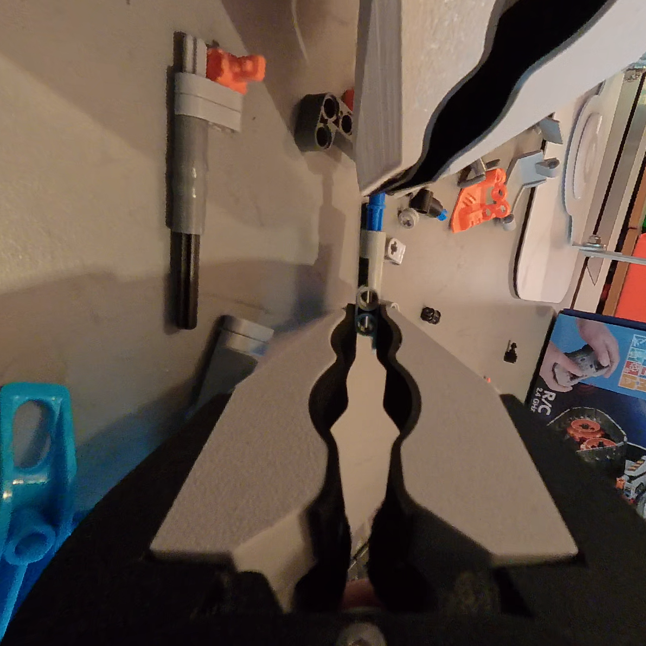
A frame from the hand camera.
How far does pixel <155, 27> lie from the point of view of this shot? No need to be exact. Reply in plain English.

Pixel <155, 27> sits about 4 inches away.

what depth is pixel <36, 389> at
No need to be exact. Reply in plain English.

The depth is 4 inches.

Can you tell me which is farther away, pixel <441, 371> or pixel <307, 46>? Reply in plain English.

Farther: pixel <307, 46>

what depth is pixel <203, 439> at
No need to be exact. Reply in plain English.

About 3 inches.

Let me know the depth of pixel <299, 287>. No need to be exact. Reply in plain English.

I'd estimate 6 inches.

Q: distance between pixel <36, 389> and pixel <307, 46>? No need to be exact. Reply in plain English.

Best guess: 4 inches.

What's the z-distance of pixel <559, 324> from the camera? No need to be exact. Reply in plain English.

Pixel <559, 324> sits about 16 inches away.

